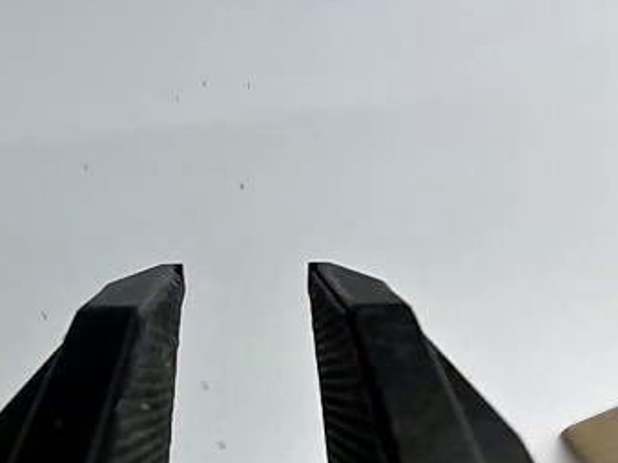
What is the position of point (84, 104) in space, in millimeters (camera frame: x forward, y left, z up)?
(284, 120, 68)

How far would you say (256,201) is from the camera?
251 mm

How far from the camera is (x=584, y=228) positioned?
10.84 inches

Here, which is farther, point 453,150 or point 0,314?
point 453,150

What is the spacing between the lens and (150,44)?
0.35m

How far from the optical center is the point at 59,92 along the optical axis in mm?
289

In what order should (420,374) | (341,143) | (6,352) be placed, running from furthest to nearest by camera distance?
(341,143), (6,352), (420,374)

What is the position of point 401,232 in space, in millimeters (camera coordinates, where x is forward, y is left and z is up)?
(253, -40, -1)

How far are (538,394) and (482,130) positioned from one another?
17.4 centimetres

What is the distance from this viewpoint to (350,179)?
0.910ft

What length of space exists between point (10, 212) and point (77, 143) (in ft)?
0.19

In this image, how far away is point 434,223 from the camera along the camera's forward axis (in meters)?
0.26

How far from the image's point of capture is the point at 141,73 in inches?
12.55

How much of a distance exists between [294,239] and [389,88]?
157mm

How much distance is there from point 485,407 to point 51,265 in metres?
0.18

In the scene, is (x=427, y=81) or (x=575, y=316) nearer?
(x=575, y=316)

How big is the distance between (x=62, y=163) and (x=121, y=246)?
0.06 m

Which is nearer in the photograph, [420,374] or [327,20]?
[420,374]

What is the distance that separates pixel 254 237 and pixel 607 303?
14.2 centimetres

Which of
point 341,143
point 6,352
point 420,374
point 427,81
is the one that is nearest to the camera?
point 420,374

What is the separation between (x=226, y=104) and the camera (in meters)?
0.31

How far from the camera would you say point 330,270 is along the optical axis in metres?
0.09

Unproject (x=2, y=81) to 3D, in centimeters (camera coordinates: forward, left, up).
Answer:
(28.8, 17.0, 8.4)
